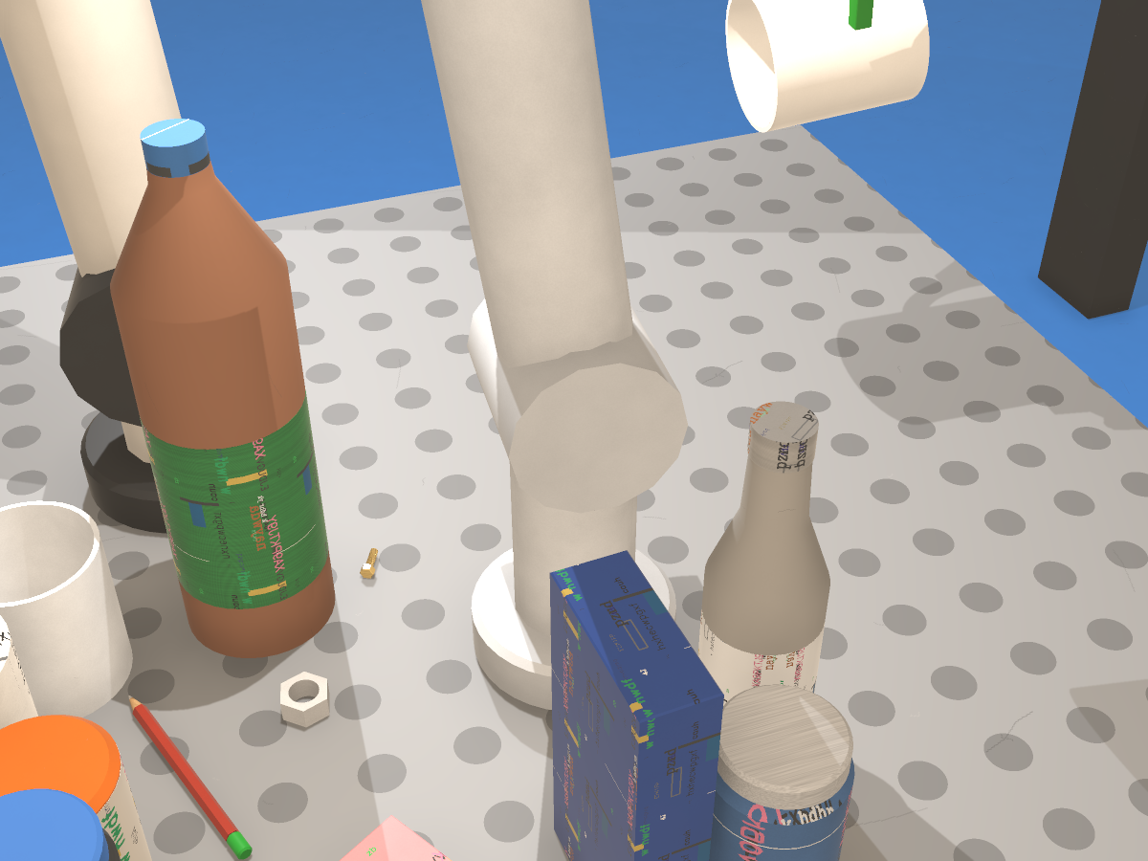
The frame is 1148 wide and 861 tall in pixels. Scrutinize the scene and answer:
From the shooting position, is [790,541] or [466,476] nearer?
[790,541]

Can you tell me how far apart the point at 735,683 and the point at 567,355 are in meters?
0.179

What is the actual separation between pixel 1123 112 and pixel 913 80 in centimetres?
174.0

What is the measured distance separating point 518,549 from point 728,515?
20.2cm

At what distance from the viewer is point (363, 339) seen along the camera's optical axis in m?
1.089

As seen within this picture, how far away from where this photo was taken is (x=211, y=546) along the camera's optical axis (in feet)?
2.543

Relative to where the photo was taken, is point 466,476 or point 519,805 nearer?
point 519,805

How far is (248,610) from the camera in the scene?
2.640 feet

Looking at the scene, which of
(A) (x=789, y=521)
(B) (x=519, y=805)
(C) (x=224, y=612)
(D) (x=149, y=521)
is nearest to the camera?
(A) (x=789, y=521)

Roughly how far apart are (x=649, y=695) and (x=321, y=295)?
2.150ft

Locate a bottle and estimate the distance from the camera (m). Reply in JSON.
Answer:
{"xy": [768, 564], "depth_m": 0.650}

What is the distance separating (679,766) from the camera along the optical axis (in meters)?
0.582

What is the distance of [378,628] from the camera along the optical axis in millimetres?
847

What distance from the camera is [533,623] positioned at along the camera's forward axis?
0.795 metres

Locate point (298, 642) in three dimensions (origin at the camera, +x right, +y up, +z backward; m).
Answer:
(-0.161, -0.124, -0.834)

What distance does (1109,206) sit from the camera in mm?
2453

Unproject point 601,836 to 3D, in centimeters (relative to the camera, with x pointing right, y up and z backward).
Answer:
(1.2, -18.5, -64.9)

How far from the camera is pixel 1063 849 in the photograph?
0.723m
